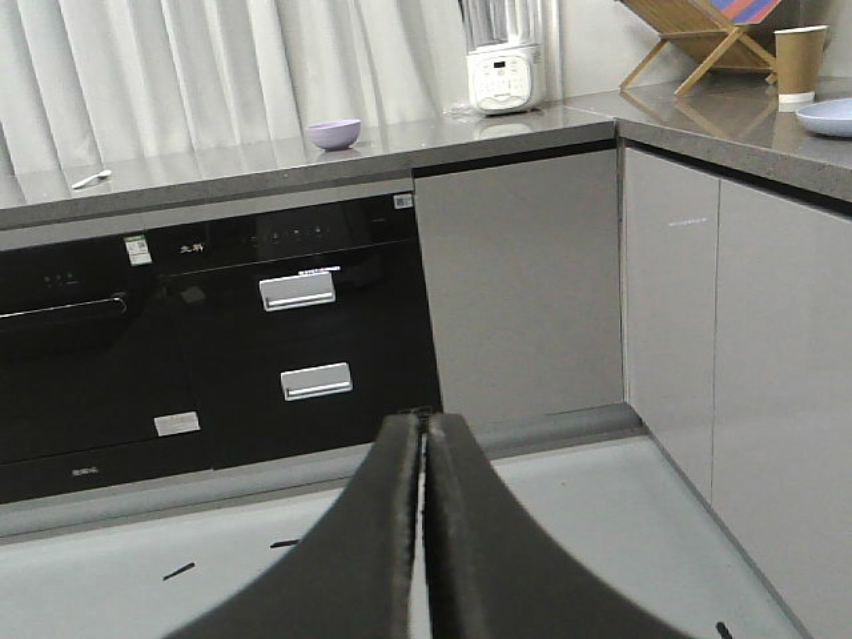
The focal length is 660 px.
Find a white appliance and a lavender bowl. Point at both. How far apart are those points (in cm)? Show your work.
White appliance: pixel (501, 27), depth: about 183.5 cm
Lavender bowl: pixel (333, 136), depth: about 153.5 cm
Offset across the image: about 56.1 cm
Depth offset = 183.5 - 153.5 = 30.0 cm
Total distance = sqrt(offset across the image^2 + depth offset^2) = sqrt(56.1^2 + 30.0^2) = 63.6 cm
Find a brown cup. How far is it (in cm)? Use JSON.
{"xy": [796, 47], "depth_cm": 121.4}
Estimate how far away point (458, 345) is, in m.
1.61
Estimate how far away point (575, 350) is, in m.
1.64
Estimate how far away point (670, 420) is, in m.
1.43
